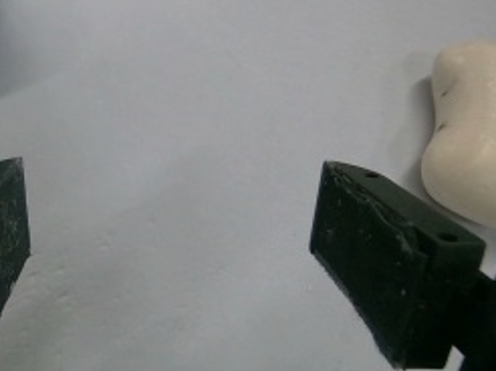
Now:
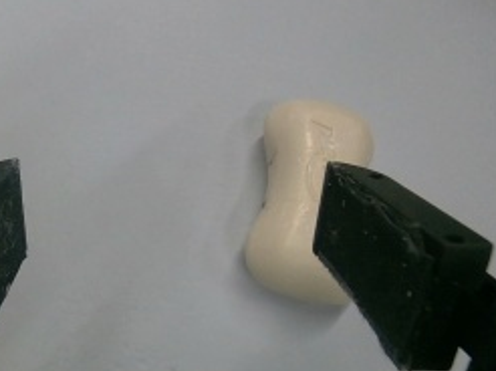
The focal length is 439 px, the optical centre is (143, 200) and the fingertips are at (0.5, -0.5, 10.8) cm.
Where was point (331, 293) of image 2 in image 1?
out of view
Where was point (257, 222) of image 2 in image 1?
[436, 141]
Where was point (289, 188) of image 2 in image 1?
[476, 109]
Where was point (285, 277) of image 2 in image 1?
[477, 187]
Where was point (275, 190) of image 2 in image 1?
[456, 113]
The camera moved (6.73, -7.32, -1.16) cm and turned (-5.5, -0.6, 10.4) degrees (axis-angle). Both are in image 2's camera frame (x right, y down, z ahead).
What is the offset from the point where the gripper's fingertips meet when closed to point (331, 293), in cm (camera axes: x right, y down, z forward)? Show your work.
Match in image 1: out of view, so can't triangulate
Depth by eye ≈ 17.2 cm
Right of the camera = (x - centre x) * depth / focal length = (331 - 143) * 17.2 / 439 = 7.4 cm
Down from the camera = (y - centre y) * depth / focal length = (293 - 200) * 17.2 / 439 = 3.6 cm
Offset = (right, down, depth) - fingertips = (7.4, 3.6, 17.2) - (0.5, -0.5, 10.8) = (6.9, 4.1, 6.4) cm
Would closing now pinch that exact spot? no
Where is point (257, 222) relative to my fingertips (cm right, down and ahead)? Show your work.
Match in image 1: (436, 141)
Lens distortion: small
Corrected for the turn = (436, 141) rotated by (5.5, 0.6, -10.4) degrees = (430, 43)
Disparity in y = 43 - 222 = -179 px
Pixels from centre = 43 - 200 = -157 px
Depth = (focal length * move down - pixels from centre * move ahead) / disparity = (439 * (-7.32) - (-157) * (-1.16)) / (-179) = (-3213.48 - 182.12) / (-179) = -3395.6 / (-179) = 19.0 cm
Right of the camera = (x - centre x) * depth / focal length = (257 - 143) * 19.0 / 439 = 4.9 cm
Down from the camera = (y - centre y) * depth / focal length = (222 - 200) * 19.0 / 439 = 1.0 cm
Offset = (right, down, depth) - fingertips = (4.9, 1.0, 19.0) - (0.5, -0.5, 10.8) = (4.4, 1.5, 8.2) cm
Would closing now pinch that exact spot? no
